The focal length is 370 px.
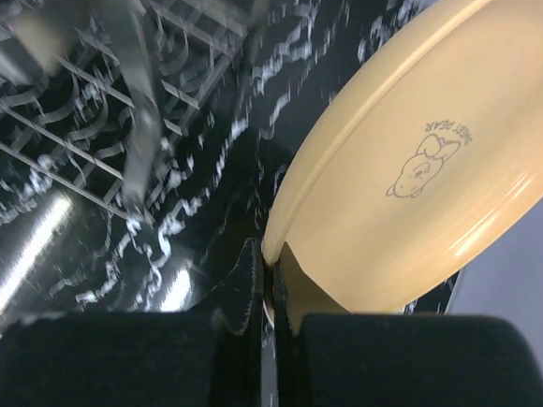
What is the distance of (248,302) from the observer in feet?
0.27

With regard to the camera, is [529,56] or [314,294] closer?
[314,294]

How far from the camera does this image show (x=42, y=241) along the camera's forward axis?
44.1 centimetres

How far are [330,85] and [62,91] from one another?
1.206 feet

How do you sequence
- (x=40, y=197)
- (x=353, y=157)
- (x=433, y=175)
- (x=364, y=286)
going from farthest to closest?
(x=40, y=197), (x=364, y=286), (x=433, y=175), (x=353, y=157)

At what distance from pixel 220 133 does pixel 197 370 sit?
19.21 inches

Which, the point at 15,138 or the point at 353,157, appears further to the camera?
the point at 15,138

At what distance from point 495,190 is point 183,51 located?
17.53 inches

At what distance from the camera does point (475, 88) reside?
0.482 ft

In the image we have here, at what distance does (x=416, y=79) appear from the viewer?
0.410 ft

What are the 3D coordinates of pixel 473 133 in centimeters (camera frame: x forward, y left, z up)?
(17.0, -9.4, 3.3)

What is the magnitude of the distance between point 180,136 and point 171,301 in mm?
216

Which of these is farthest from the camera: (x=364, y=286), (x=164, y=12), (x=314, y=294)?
(x=164, y=12)

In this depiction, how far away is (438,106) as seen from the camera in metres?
0.14

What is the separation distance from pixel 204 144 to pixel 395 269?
0.35m

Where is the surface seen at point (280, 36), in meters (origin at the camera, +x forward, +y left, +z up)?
(0.542, -0.013, 0.250)

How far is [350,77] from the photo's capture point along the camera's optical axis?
0.55 m

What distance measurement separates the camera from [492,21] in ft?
0.40

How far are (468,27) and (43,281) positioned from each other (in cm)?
48.7

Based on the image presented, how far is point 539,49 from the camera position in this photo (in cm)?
14.4

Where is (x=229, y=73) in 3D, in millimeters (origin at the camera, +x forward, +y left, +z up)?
(518, 59, 185)

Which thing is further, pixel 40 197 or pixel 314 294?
pixel 40 197

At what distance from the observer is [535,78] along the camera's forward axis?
158 millimetres
